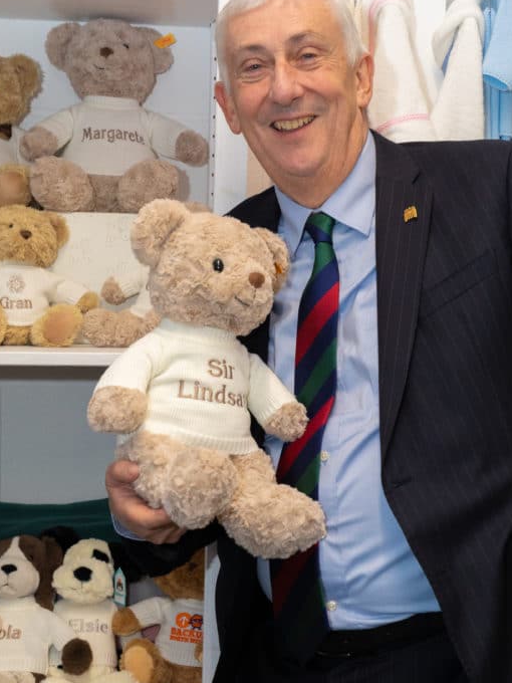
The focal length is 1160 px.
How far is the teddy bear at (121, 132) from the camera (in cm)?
179.8
